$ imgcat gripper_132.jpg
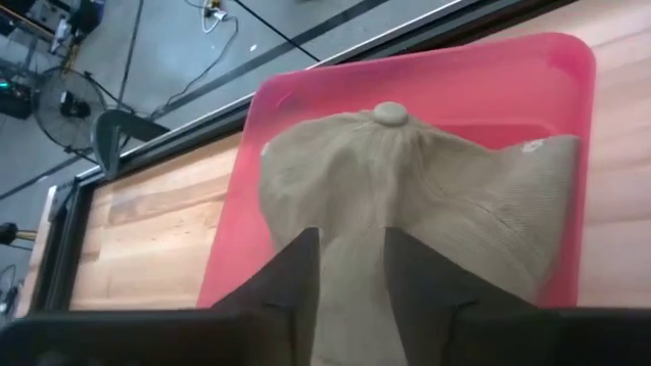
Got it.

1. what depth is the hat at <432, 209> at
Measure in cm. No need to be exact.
12
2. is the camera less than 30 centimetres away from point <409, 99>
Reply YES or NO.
YES
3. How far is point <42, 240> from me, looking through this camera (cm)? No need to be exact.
53
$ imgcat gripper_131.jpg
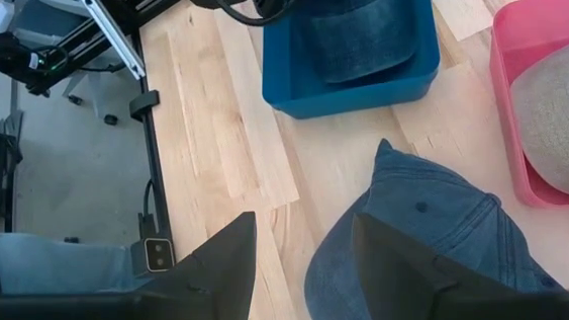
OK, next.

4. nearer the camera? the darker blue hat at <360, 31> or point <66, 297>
point <66, 297>
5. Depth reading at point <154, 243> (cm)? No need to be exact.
42
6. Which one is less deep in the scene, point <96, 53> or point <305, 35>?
point <305, 35>
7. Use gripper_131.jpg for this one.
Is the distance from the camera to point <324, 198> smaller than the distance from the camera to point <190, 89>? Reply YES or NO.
YES
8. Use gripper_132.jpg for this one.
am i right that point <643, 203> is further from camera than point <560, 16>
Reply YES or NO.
NO
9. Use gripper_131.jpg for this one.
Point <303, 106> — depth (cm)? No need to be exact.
37
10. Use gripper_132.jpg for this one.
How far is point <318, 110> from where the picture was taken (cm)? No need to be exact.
24
